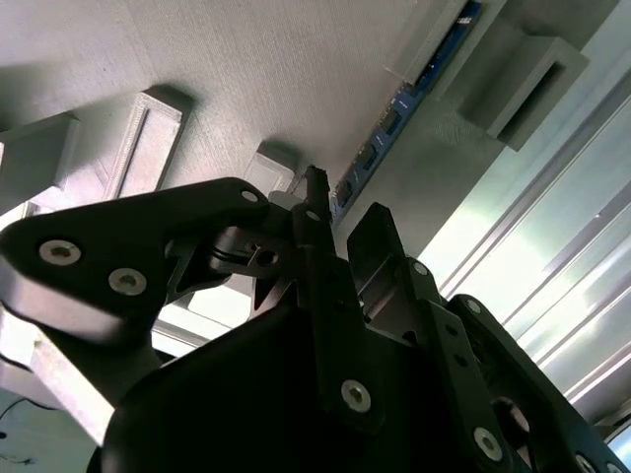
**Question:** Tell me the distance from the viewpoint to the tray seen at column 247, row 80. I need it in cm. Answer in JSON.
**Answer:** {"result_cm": 14.9}

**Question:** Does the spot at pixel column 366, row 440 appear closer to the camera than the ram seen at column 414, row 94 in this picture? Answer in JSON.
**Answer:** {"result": true}

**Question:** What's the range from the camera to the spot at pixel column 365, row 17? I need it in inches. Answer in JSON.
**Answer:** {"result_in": 5.5}

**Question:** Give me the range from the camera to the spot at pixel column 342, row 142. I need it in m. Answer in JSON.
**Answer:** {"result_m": 0.161}

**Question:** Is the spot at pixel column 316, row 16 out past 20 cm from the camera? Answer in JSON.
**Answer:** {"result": false}

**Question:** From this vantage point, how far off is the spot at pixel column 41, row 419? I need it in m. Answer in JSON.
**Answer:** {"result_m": 1.350}

